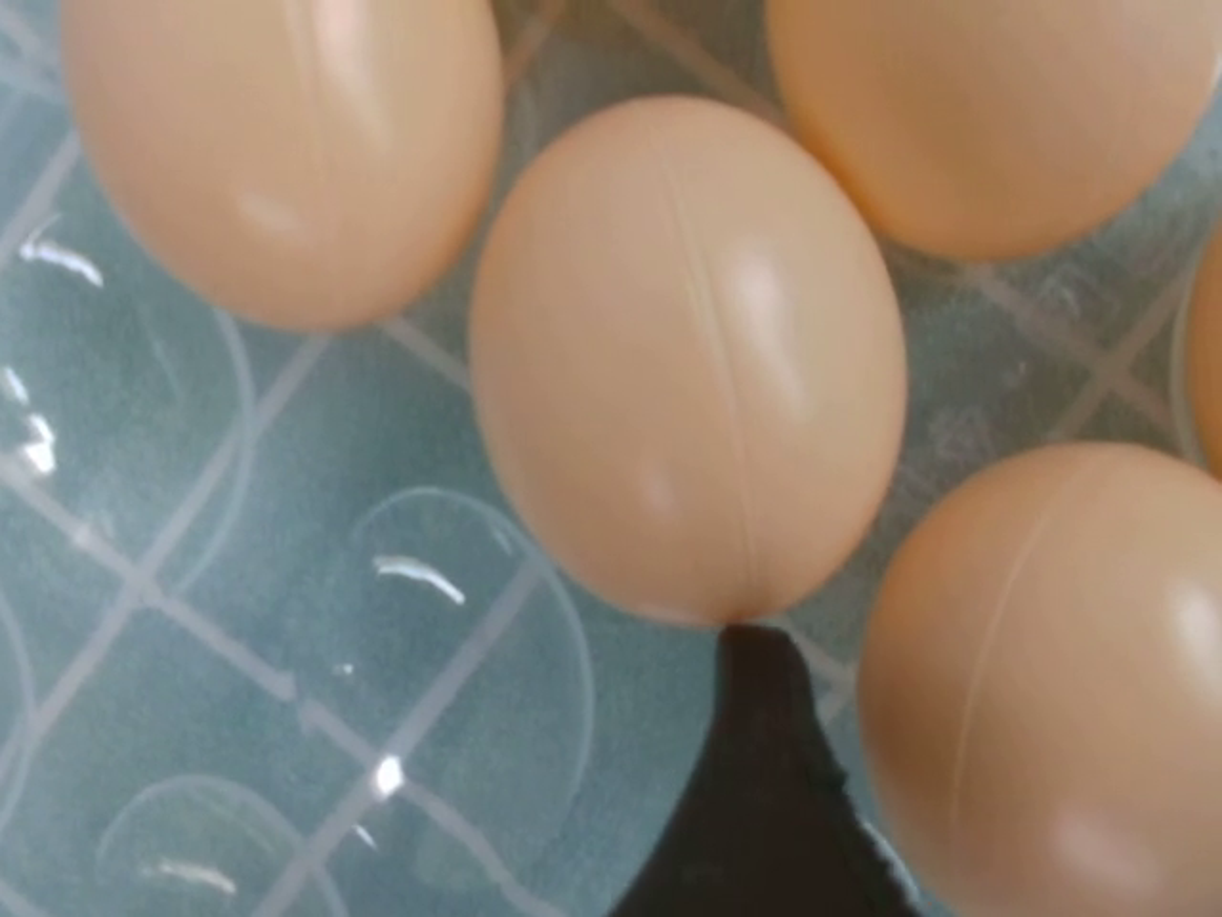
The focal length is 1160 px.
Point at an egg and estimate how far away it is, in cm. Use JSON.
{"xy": [294, 151], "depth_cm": 11.3}
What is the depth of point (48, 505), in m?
0.161
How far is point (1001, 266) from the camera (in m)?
0.144
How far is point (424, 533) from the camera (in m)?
0.156
